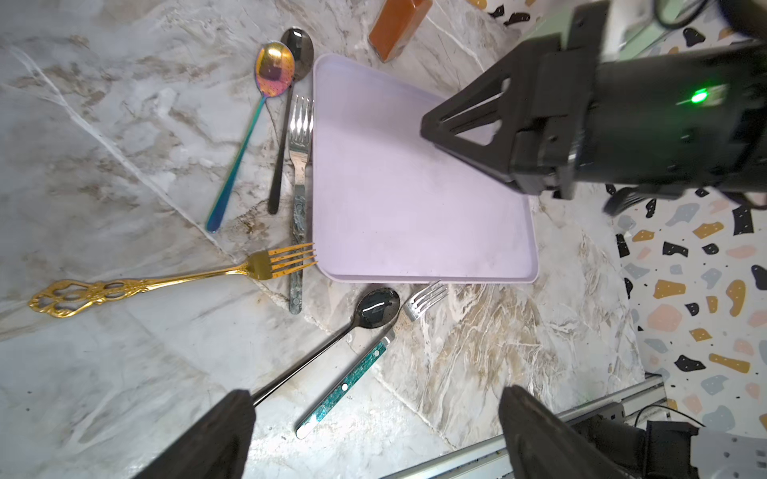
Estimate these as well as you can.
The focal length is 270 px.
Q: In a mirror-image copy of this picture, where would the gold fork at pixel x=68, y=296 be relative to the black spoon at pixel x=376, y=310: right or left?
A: right
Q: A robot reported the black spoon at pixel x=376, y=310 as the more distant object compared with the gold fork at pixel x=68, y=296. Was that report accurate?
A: yes
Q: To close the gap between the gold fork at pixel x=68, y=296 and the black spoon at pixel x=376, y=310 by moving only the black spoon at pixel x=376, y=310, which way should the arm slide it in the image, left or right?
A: left
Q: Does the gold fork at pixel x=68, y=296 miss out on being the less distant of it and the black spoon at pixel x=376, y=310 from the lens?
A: no
